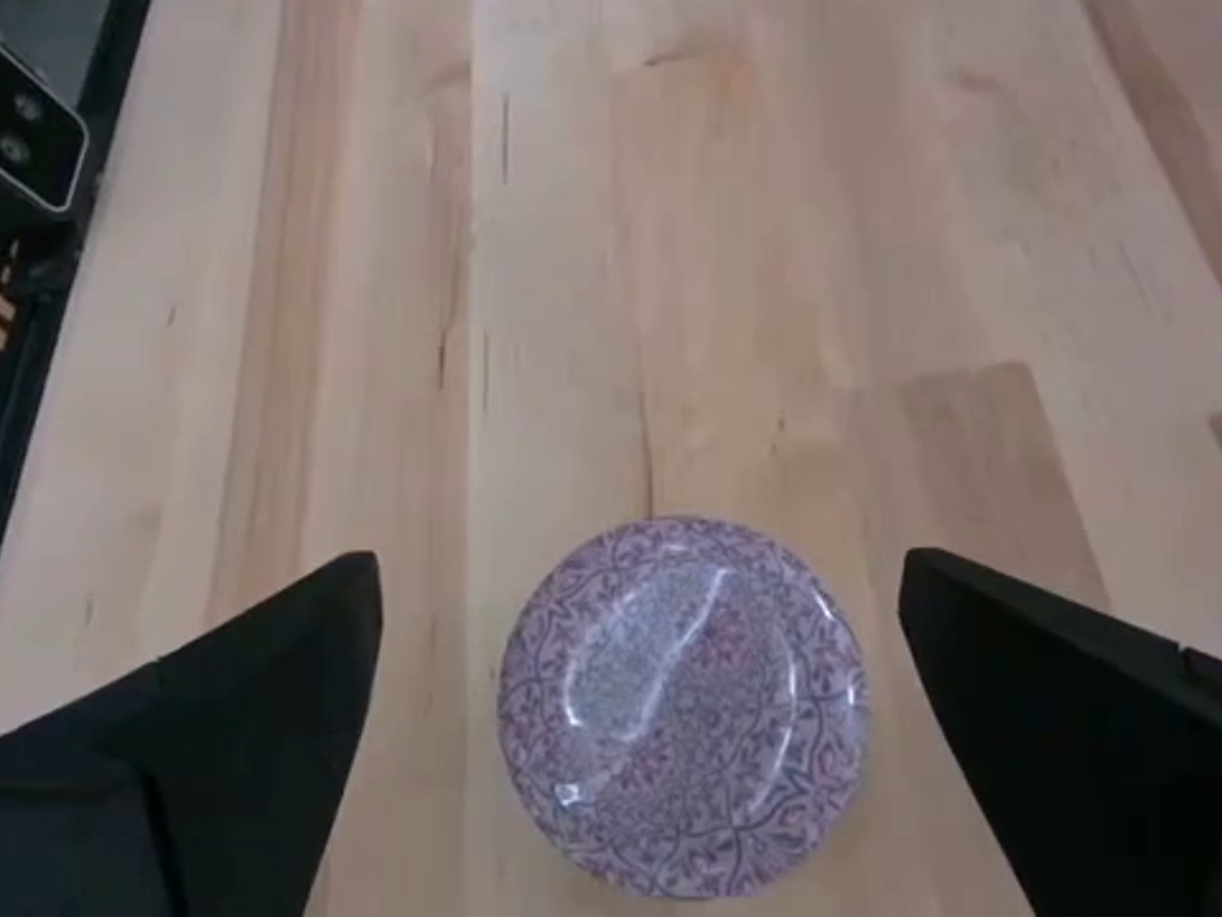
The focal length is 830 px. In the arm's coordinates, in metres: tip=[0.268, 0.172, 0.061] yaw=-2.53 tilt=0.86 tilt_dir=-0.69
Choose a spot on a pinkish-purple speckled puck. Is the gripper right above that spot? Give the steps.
Pinkish-purple speckled puck: pixel (681, 691)
Going straight down, the gripper lands at: (709, 653)
Gap right in the image ≈ -0.005 m
Gap up in the image ≈ -0.006 m
Image right, in the arm's axes = (cos(yaw), sin(yaw)) = (cos(-2.53), sin(-2.53)) = (-0.819, -0.574)
Image up, in the arm's axes = (-sin(yaw), cos(yaw)) = (0.574, -0.819)
Move = gap right × image right + gap up × image up = -0.005 × (-0.819, -0.574) + (-0.006) × (0.574, -0.819) = (0.001, 0.008) m
Goal = tip + move = (0.268, 0.172) + (0.001, 0.008) = (0.269, 0.180) m
Distance to move = √(0.001² + 0.008²) = 0.008 m
Lined up (within 0.02 m)? 0.008 < 0.02, so yes
